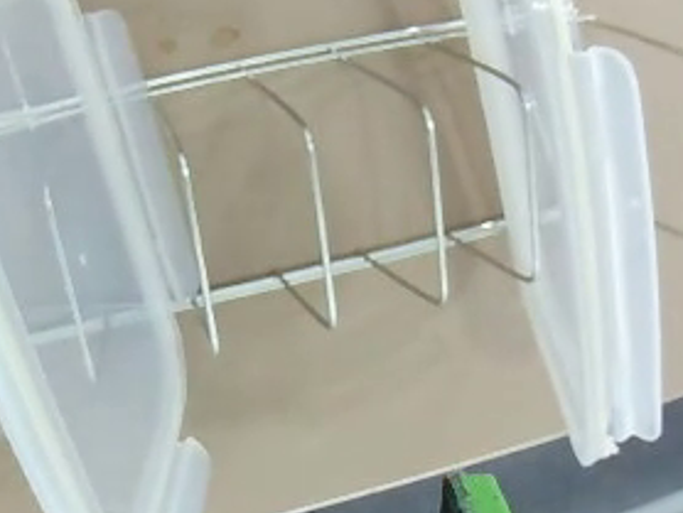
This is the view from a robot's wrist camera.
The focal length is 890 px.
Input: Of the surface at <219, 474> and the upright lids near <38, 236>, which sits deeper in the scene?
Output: The surface at <219, 474>.
